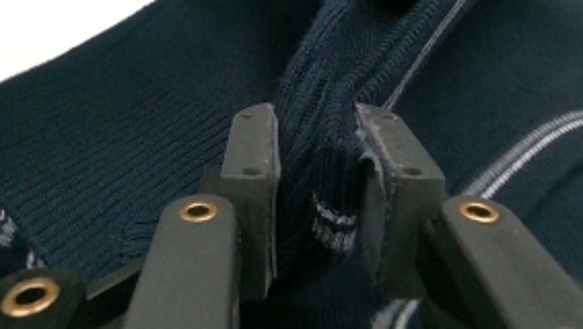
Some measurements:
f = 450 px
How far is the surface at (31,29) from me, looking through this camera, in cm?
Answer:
It's 30.3 cm away.
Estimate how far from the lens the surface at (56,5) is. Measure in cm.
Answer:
The depth is 31.9 cm.
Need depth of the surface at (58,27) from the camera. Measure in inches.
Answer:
12.1 in from the camera.
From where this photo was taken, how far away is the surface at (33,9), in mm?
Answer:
Looks like 314 mm.
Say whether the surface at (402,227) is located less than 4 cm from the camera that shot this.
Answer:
no
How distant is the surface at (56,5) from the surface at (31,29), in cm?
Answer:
They're about 3.0 cm apart.
